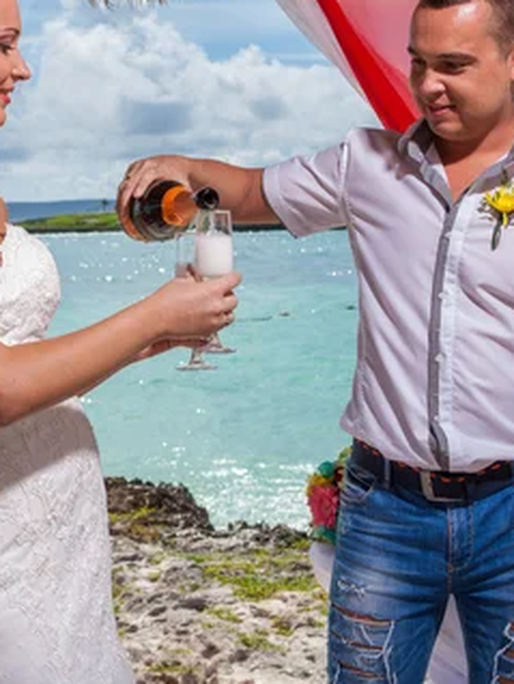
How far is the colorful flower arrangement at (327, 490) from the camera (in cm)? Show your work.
Opposite edges: (345, 448), (329, 543)
Actual size ≈ 17.8 cm
Apparent size = sqrt((345 - 329)^2 + (543 - 448)^2) = 96 px
Focal length ≈ 1200 px
Distance = focal length * actual size / apparent size = 1200 * 17.8 / 96 = 222.5 cm
